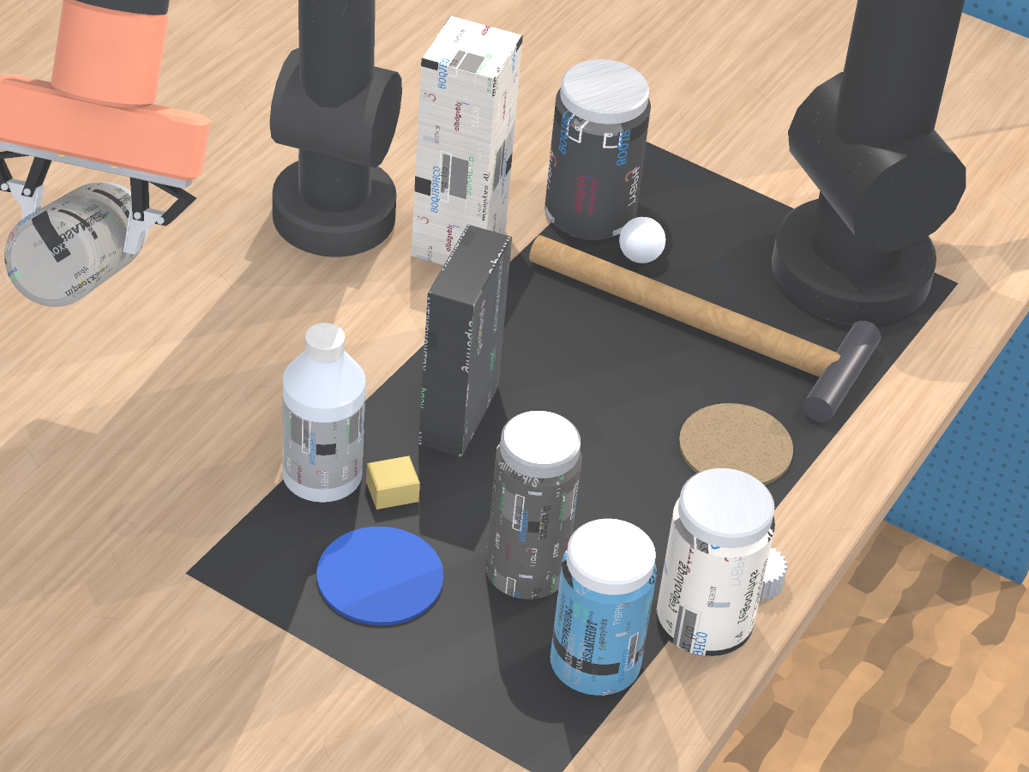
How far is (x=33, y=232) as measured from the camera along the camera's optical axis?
1470 mm

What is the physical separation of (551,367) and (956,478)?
0.951m

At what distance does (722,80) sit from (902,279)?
349mm

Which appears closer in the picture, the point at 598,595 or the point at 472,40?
the point at 598,595

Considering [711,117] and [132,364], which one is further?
[711,117]

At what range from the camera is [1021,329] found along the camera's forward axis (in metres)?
2.649

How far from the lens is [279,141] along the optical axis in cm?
206.2

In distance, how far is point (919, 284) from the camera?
2088mm

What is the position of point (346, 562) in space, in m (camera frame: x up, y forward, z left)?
(-0.136, 1.851, 0.130)

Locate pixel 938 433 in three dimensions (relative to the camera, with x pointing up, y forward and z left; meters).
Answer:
(-0.040, 2.026, -0.359)

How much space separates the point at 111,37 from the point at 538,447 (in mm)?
461

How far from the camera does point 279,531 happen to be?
73.79 inches

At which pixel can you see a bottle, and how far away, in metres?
(323, 418), 1.834 metres

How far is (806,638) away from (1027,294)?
765mm

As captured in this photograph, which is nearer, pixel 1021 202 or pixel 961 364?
pixel 961 364

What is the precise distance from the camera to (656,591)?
1857 millimetres

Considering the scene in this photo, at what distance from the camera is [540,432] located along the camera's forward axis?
1.759 metres

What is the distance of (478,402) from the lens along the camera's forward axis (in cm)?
194.9
